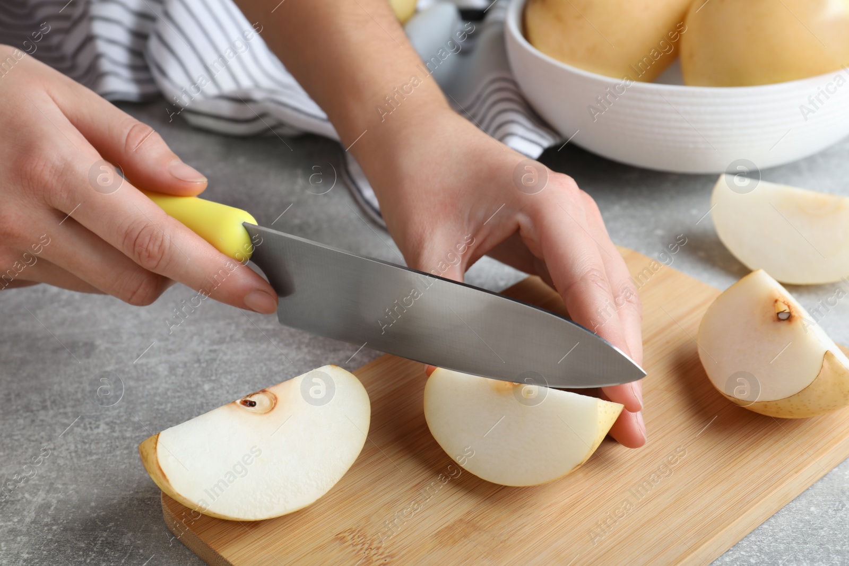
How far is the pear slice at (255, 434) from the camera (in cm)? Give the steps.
Opposite edges: (157, 485), (369, 396)
Real span ≈ 8.5 cm
Apparent span = √((369 - 157)² + (485 - 396)²) = 230 px
Focal length ≈ 1700 px
Distance from the camera = focal length × real span / apparent span = 1700 × 8.5 / 230 = 62.8 cm
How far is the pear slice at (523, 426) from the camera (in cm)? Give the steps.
Opposite edges: (424, 389), (614, 423)
Real span ≈ 7.3 cm
Apparent span = √((614 - 424)² + (423 - 389)²) = 193 px
Distance from the camera = focal length × real span / apparent span = 1700 × 7.3 / 193 = 64.3 cm
